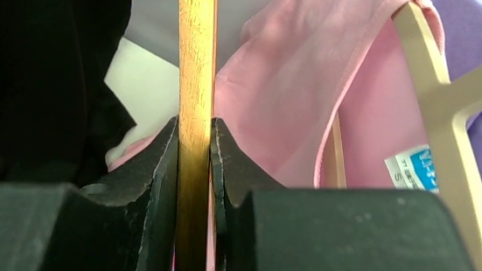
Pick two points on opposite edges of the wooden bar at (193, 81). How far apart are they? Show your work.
Actual size ≈ 1.1 cm
Edge pixels: (180, 81), (214, 81)
Apparent size = 214 - 180 = 34 px
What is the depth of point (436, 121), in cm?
16.1
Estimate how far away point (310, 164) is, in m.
0.236
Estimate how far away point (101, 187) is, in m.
0.074
